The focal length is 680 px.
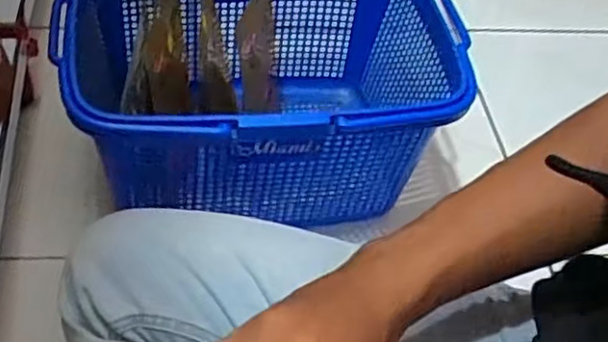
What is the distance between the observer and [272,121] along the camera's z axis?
0.60m

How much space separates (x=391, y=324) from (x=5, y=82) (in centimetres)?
52.4

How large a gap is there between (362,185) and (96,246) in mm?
314

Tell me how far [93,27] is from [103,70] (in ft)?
0.20

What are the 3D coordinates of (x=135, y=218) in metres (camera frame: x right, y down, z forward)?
(-0.146, 0.041, 0.576)

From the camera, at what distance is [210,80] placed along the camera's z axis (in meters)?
0.88

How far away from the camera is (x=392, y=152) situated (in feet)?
2.36

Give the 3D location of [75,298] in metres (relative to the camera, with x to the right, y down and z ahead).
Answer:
(-0.184, 0.103, 0.534)

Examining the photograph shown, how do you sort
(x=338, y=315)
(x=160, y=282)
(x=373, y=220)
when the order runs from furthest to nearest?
(x=373, y=220) → (x=160, y=282) → (x=338, y=315)

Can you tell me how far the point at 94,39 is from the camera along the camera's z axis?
0.81 m

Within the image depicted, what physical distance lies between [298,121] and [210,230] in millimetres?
125

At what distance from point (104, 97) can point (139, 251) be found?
1.281 feet

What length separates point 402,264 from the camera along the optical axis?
1.454 ft

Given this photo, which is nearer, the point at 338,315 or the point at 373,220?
the point at 338,315

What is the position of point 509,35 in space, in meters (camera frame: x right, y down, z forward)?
(0.326, -0.219, 1.126)

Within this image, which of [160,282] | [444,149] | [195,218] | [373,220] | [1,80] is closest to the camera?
[160,282]

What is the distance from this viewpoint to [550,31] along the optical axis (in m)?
1.14

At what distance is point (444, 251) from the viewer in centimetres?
45.4

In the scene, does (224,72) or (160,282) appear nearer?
(160,282)

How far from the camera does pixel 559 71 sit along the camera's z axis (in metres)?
1.17

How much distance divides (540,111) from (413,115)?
632mm

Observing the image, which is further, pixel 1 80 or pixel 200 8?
pixel 200 8

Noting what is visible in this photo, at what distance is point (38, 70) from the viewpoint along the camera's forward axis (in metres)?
0.82
